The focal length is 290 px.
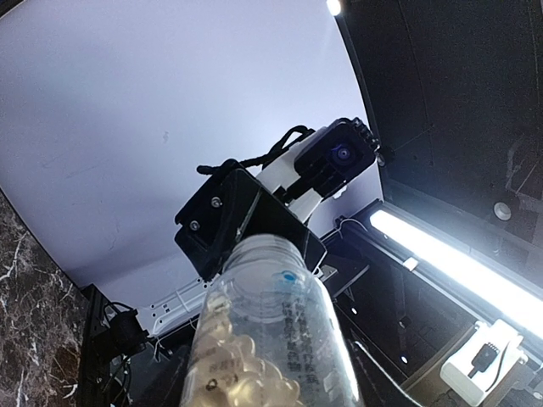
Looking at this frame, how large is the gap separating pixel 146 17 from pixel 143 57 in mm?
97

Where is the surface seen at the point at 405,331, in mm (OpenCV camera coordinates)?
(2387, 2126, 4192)

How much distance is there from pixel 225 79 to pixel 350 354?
672mm

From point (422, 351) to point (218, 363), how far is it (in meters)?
5.168

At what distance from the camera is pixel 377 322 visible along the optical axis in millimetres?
4799

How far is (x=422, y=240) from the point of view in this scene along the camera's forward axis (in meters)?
0.643

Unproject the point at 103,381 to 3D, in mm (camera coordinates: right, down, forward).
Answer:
(-330, 363, 456)

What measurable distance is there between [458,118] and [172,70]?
274.6cm

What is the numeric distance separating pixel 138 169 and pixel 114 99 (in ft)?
0.575

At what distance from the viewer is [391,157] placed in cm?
266.7

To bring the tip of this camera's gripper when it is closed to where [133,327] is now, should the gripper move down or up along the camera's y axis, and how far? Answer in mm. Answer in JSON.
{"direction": "down", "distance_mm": 187}

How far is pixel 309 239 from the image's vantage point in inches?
7.80

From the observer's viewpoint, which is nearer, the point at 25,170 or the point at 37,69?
the point at 37,69

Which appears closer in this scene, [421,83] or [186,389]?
[186,389]

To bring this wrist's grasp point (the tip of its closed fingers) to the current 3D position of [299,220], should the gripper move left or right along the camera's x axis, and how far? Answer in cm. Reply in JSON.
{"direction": "right", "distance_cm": 2.2}

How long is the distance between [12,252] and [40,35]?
0.474 metres

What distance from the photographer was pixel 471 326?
0.468m

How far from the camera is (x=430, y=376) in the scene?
6.341 ft

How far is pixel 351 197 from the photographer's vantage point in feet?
3.002

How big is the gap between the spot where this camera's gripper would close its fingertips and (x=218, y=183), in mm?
129

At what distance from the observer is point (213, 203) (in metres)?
0.185

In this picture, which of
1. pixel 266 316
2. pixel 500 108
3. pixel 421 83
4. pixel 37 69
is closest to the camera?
pixel 266 316

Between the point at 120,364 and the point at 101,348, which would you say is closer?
the point at 101,348

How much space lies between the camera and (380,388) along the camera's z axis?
0.198ft

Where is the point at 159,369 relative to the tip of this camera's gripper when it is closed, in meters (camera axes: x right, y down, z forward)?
(-0.314, 0.437, 0.645)

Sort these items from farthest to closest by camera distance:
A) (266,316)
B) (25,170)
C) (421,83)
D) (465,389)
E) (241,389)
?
(421,83) → (25,170) → (465,389) → (266,316) → (241,389)

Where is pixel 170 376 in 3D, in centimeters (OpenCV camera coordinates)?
(-2.6, 4.8, 6.9)
